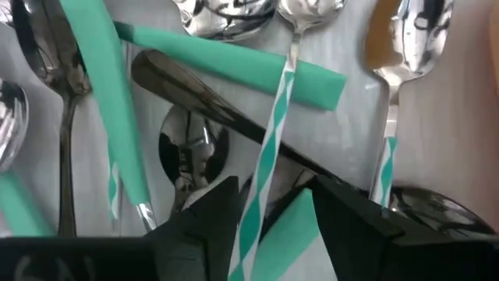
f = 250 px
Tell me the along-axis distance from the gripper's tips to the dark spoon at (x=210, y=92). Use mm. 31 mm
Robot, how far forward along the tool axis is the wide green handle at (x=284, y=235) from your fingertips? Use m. 0.007 m
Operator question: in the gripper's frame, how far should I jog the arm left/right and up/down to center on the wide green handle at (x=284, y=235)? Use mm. 7 mm right and 33 mm down
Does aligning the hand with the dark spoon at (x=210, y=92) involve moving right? no
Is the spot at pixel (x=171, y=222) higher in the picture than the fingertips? no
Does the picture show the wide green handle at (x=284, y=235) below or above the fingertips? below
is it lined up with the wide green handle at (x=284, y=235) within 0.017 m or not no
